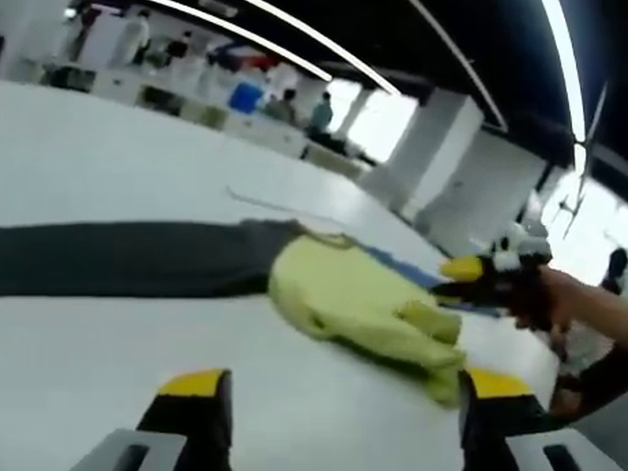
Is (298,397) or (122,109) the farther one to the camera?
(122,109)

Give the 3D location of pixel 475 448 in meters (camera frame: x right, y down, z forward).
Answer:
(0.048, 0.065, 0.060)

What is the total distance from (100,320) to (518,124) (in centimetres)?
524.7

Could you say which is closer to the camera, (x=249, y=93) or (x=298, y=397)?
(x=298, y=397)

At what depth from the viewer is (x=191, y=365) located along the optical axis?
0.576ft

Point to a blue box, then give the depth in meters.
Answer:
[246, 96], 2.226 meters

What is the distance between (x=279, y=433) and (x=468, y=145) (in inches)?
199.40

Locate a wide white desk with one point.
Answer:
(59, 149)

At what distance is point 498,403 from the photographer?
6.9 cm

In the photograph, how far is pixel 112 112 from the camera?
0.602m

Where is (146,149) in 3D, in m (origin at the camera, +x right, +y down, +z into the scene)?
(-0.335, -0.173, 0.491)

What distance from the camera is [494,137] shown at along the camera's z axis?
421.1 cm

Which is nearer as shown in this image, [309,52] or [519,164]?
[519,164]

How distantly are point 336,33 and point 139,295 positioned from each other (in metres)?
5.529

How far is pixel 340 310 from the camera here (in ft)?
0.963

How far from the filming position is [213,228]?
0.354 m

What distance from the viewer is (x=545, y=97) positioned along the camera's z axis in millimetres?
2477

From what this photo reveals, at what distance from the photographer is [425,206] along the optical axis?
4383 millimetres

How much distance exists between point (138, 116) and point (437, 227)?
4.782m
